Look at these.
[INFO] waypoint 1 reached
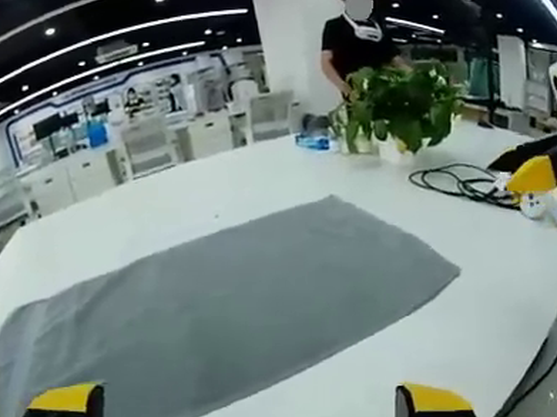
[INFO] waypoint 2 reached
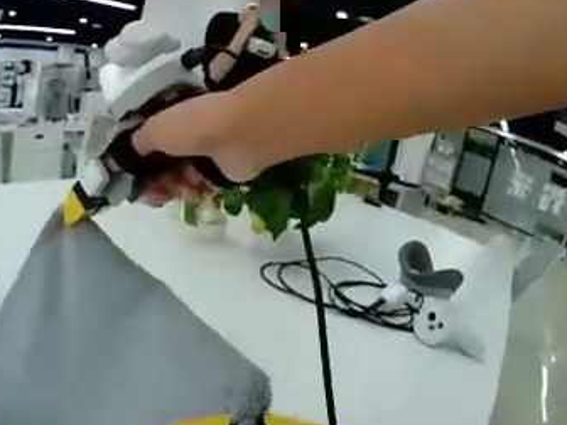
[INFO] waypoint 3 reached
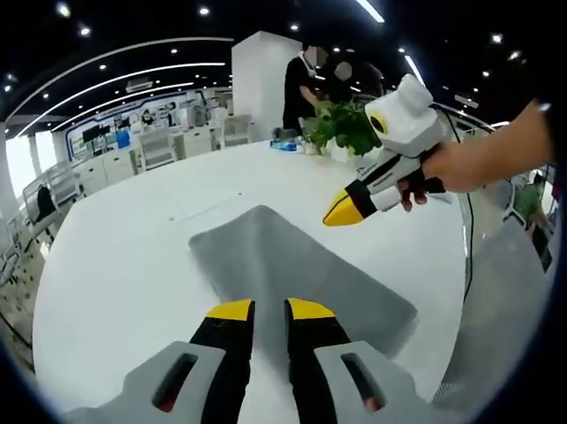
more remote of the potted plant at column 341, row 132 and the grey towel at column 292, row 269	The potted plant.
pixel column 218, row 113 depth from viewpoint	9.7 ft.
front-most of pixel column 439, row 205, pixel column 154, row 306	Pixel column 154, row 306.
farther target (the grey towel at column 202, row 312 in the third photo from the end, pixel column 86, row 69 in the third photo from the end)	Pixel column 86, row 69 in the third photo from the end.
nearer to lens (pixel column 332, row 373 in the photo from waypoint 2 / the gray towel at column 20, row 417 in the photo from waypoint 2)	The gray towel at column 20, row 417 in the photo from waypoint 2.
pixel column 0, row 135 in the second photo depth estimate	6.6 ft.
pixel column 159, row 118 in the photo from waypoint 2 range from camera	0.8 ft.
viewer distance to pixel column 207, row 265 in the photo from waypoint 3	1.0 ft.
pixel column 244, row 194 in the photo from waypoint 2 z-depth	2.2 ft.
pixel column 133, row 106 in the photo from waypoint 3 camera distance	12.8 ft.
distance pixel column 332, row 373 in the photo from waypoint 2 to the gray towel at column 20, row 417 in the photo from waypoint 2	1.2 ft.
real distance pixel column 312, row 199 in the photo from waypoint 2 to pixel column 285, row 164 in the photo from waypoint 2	0.3 ft.
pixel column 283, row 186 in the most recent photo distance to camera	1.9 ft.
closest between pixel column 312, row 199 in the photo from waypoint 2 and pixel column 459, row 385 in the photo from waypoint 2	Pixel column 459, row 385 in the photo from waypoint 2.
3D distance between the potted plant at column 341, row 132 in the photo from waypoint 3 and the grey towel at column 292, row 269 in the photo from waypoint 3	2.0 ft.
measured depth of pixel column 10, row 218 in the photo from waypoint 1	6.8 ft.
